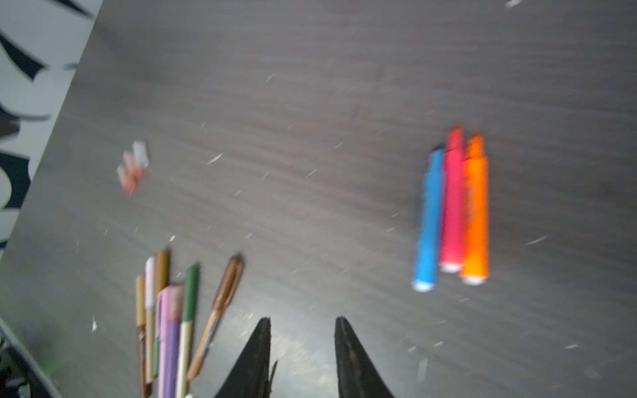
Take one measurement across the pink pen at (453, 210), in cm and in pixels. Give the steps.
Real size ≈ 12.9 cm
Opposite edges: (451, 272), (457, 126)
Apparent size = √((457 − 451)² + (272 − 126)²) = 146 px
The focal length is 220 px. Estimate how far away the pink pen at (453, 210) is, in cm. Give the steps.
Distance = focal length × real size / apparent size = 220 × 12.9 / 146 = 19.4 cm
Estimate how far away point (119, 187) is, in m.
0.38
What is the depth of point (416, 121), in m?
0.23
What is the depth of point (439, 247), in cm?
19.5
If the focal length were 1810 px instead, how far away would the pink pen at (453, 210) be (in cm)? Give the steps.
Distance = focal length × real size / apparent size = 1810 × 12.9 / 146 = 159.9 cm
